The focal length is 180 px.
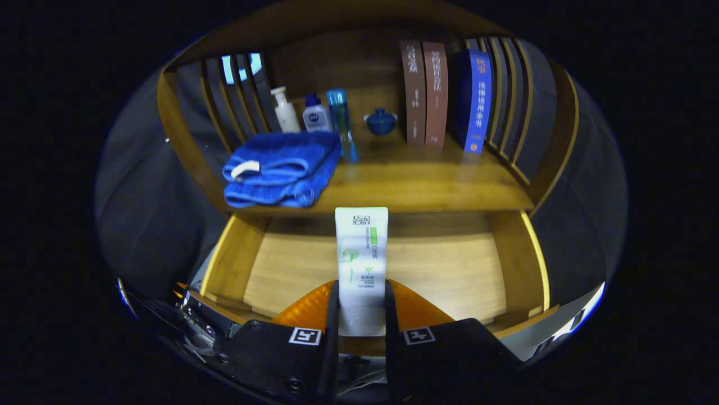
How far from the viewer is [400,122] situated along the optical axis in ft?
1.401

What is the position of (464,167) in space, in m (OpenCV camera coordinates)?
(0.174, -0.085, 0.278)

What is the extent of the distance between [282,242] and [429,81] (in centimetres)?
45.6

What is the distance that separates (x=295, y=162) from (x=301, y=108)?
12.32 inches

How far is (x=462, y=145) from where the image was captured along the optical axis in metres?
0.319

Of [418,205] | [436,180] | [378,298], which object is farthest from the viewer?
[436,180]

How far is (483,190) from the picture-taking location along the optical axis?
23.5 centimetres

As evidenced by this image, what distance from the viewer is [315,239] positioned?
1.161ft

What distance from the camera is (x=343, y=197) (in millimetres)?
257

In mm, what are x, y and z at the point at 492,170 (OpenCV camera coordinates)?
(230, -81, 265)

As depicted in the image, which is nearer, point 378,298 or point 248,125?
point 378,298

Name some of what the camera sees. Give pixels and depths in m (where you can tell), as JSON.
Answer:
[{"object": "white tube", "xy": [361, 264], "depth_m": 0.130}, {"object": "small blue lidded cup", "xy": [381, 121], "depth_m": 0.342}, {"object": "drawer", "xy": [517, 264]}, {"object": "folded blue towel", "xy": [281, 169], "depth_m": 0.241}, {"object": "countertop", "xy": [415, 191], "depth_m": 0.249}]

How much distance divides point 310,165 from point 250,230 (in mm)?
213

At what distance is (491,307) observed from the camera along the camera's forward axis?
216mm

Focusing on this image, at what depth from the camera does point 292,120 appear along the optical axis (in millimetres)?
342

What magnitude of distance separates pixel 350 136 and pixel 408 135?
13.3 cm

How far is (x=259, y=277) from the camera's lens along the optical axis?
11.98 inches

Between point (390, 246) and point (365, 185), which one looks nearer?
point (365, 185)
